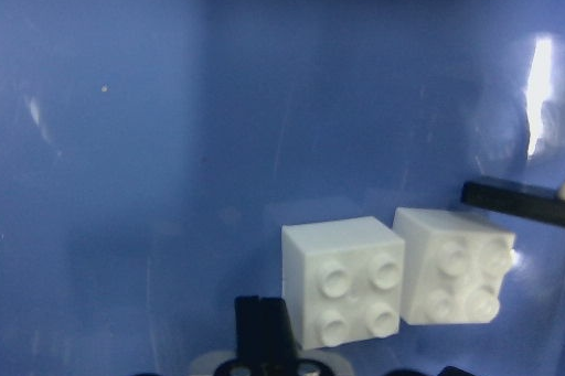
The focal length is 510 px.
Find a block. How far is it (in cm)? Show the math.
Pixel: (342, 265)
Edge pixels: (338, 221), (350, 340)
Span in the image = √((350 − 338)² + (340 − 221)²) = 120 px
Physical span ≈ 3.6 cm
Distance = focal length × physical span ÷ span in the image = 510 × 3.6 ÷ 120 = 15.3 cm
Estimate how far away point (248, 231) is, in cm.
16.3
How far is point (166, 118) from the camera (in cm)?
14.7
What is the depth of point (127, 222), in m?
0.152
